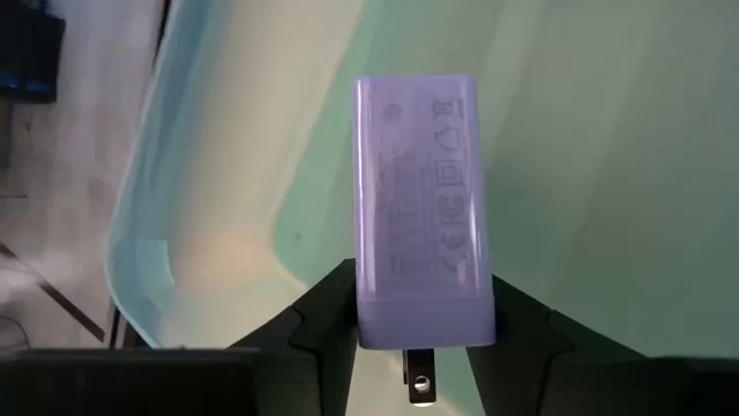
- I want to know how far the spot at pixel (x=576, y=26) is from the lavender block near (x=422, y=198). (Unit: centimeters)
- 8.3 cm.
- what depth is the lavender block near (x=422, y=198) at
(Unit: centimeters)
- 8.2 cm.
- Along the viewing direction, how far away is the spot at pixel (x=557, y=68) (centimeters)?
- 11.8 cm.
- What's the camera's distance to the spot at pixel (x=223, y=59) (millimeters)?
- 188 mm.
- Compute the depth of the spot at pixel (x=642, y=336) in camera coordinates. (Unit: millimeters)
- 109 mm.
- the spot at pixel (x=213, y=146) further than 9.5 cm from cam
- Yes.
